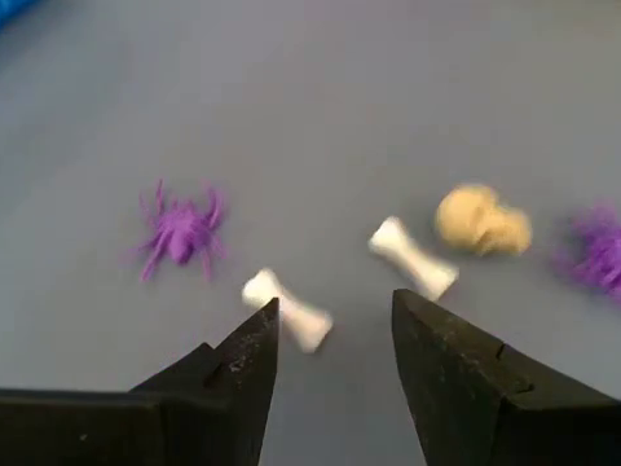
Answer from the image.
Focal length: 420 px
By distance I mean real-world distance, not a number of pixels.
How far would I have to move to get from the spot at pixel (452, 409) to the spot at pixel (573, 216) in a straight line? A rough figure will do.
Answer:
around 8 cm
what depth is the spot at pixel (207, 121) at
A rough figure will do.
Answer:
around 14 cm
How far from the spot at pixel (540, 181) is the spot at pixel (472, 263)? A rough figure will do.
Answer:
around 4 cm
